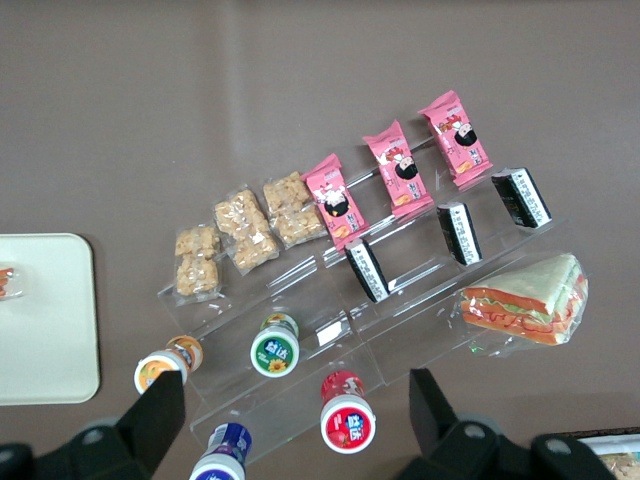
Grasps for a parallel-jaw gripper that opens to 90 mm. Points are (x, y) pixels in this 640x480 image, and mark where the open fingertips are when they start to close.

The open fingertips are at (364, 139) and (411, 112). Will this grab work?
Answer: No

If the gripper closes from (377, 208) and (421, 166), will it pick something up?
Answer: Yes

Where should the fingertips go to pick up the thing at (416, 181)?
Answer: [[370, 184], [417, 160]]

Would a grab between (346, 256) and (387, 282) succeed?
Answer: No

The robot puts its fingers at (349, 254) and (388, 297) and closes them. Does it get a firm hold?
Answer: No

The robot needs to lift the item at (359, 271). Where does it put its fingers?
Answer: [[347, 277], [384, 259]]

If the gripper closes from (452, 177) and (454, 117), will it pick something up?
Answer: No

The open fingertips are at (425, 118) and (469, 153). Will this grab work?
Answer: No

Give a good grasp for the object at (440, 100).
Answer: [[426, 158], [481, 137]]

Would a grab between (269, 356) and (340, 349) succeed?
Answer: No

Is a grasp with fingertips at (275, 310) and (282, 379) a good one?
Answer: Yes

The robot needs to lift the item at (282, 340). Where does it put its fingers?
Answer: [[247, 336], [307, 353]]

